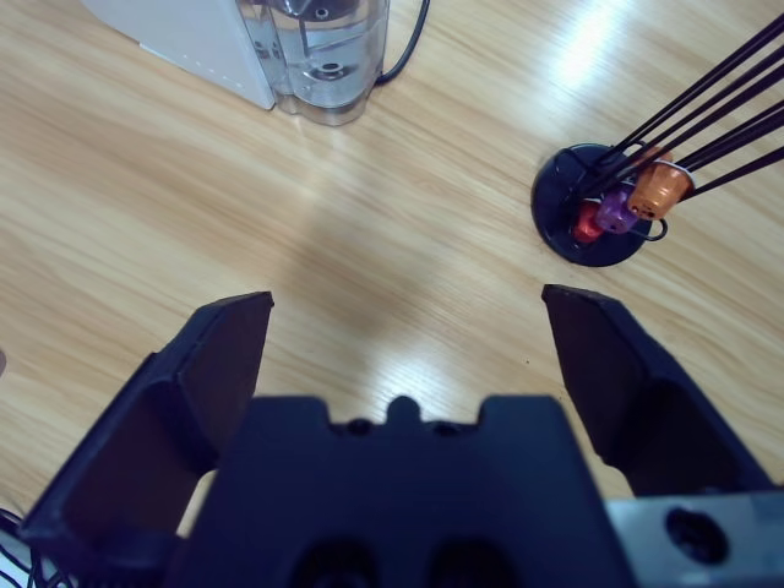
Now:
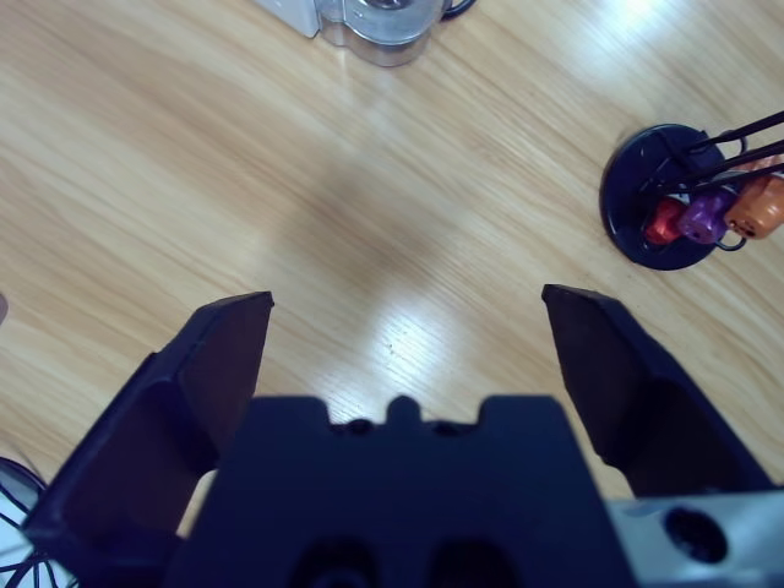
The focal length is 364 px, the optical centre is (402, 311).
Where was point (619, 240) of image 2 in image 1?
[555, 245]
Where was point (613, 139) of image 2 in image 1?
[535, 162]
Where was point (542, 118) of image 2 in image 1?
[471, 152]
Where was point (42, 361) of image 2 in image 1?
[37, 411]
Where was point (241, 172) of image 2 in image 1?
[217, 222]
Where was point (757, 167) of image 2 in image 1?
[643, 158]
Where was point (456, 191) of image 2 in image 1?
[406, 219]
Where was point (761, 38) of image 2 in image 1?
[653, 63]
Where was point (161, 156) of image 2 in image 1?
[146, 216]
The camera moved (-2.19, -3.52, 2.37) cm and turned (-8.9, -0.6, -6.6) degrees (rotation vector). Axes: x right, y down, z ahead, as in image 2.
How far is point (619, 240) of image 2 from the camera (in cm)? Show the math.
Same point in image 1: (555, 245)
Lens distortion: small
Corrected for the turn = (555, 245) rotated by (8.9, 0.6, 6.6) degrees = (576, 204)
Disparity in x = 576 - 619 = -43 px
Pixels from centre = 576 - 402 = 174 px
Depth = (focal length · move right - pixels from centre · move ahead) / disparity = (364 · (-2.19) - 174 · 2.37) / (-43) = (-797.16 - 412.38) / (-43) = -1209.54 / (-43) = 28.1 cm
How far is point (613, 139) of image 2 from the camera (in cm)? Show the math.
Same point in image 1: (535, 162)
Lens distortion: small
Corrected for the turn = (535, 162) rotated by (8.9, 0.6, 6.6) degrees = (571, 109)
Disparity in x = 571 - 613 = -42 px
Pixels from centre = 571 - 402 = 169 px
Depth = (focal length · move right - pixels from centre · move ahead) / disparity = (364 · (-2.19) - 169 · 2.37) / (-42) = (-797.16 - 400.53) / (-42) = -1197.69 / (-42) = 28.5 cm
